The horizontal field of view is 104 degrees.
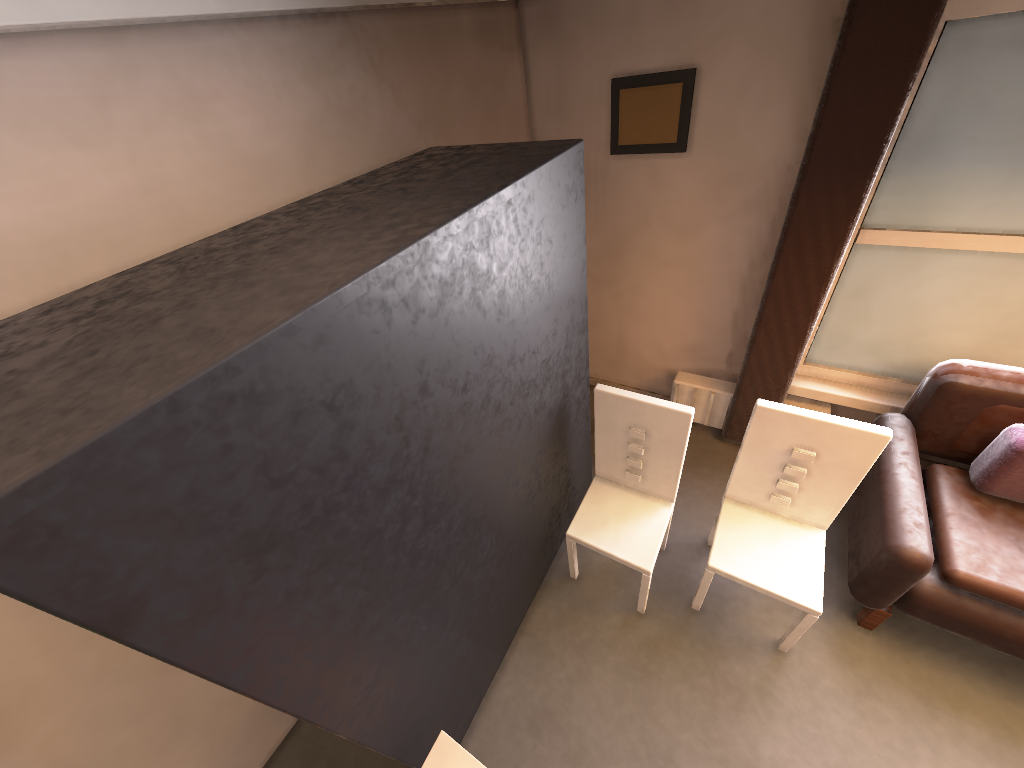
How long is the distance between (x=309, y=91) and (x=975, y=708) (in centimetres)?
363.5

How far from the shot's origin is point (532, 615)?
2247 mm

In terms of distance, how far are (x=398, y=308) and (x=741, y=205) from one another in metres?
2.16

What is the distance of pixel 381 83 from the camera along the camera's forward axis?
1586 millimetres

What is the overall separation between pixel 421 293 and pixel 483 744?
2.12 meters

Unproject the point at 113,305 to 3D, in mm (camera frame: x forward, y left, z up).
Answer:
(851, 855, 168)

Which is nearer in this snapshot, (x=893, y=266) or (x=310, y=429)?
(x=310, y=429)

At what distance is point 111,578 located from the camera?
561 millimetres

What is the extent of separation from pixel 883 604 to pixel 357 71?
3108 millimetres

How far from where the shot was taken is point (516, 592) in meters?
2.02

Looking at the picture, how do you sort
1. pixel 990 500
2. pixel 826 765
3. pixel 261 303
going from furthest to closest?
pixel 990 500 > pixel 826 765 > pixel 261 303

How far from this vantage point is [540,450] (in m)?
1.83

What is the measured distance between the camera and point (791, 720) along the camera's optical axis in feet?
5.81

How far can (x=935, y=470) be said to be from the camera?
1954 millimetres

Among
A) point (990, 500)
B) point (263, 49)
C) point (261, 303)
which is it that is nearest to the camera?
point (261, 303)

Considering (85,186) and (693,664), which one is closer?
(85,186)

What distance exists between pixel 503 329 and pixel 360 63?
1179 millimetres

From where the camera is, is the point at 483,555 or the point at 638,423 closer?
the point at 483,555

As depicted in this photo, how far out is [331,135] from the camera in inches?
57.76

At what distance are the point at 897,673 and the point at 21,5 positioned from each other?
362.3 cm

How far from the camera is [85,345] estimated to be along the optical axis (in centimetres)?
71.7

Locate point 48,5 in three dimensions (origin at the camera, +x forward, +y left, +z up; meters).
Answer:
(0.821, 0.959, 0.783)

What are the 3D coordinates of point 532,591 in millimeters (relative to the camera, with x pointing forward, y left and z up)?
(2248, -116, -1175)
